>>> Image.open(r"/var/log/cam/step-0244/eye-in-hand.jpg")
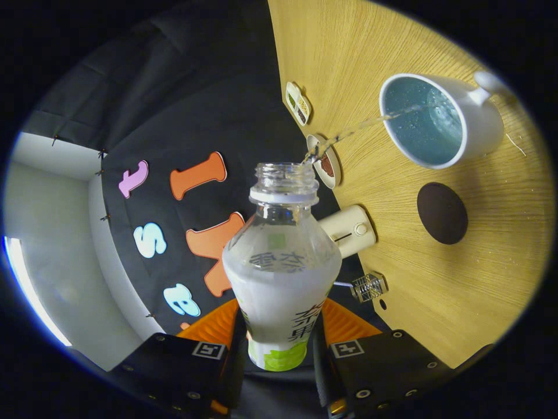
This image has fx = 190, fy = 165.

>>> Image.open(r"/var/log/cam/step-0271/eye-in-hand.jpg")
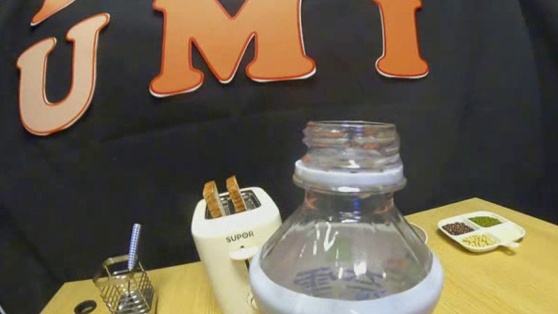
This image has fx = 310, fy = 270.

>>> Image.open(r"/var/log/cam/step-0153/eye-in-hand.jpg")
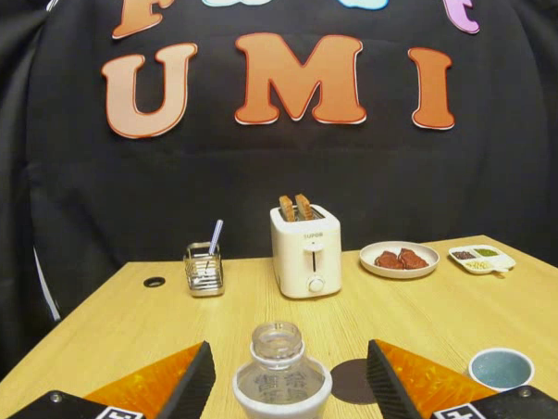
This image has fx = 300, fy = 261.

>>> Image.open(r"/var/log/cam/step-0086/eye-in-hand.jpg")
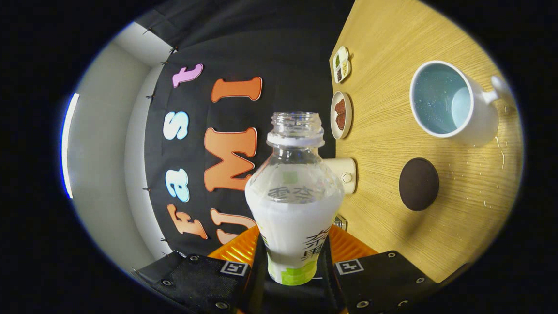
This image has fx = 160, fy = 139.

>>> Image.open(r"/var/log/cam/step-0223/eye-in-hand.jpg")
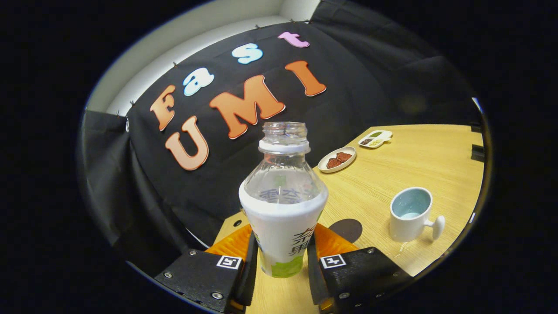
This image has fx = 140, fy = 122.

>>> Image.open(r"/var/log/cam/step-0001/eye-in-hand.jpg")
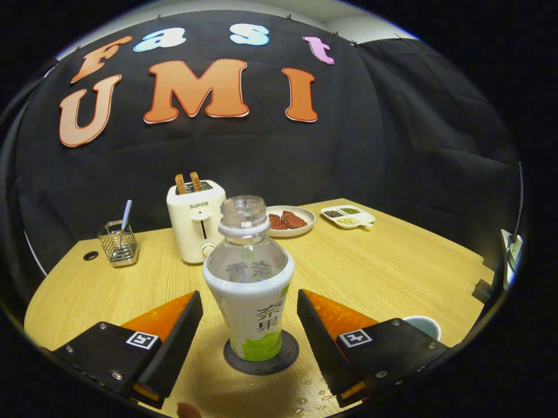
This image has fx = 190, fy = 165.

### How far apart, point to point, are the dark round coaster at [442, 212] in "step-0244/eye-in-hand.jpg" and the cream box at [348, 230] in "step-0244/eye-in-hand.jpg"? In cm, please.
Best guess: 25.0 cm.

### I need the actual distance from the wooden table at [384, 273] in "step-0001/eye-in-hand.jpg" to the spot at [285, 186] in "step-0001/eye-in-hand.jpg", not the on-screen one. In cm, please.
I get 49.5 cm.

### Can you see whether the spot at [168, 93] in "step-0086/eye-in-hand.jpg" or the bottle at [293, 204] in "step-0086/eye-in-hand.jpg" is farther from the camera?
That's the spot at [168, 93] in "step-0086/eye-in-hand.jpg".

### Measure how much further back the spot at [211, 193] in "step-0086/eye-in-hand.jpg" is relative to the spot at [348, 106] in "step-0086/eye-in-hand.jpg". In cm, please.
I'd say 33.2 cm.

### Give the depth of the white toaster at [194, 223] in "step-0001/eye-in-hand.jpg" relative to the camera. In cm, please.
Close to 31.8 cm.

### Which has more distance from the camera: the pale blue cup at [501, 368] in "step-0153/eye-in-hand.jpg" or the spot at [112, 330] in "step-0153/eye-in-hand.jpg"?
The spot at [112, 330] in "step-0153/eye-in-hand.jpg" is the more distant one.

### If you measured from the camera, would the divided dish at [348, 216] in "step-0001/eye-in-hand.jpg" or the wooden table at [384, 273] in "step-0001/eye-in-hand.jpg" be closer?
The wooden table is nearer the lens.

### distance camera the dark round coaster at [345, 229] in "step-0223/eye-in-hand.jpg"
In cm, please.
I'd estimate 29.5 cm.

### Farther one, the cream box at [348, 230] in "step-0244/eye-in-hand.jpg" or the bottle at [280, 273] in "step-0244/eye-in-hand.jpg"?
The cream box is farther.

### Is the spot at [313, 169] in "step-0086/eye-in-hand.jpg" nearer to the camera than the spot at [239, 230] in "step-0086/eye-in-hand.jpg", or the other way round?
That would be the spot at [313, 169] in "step-0086/eye-in-hand.jpg".

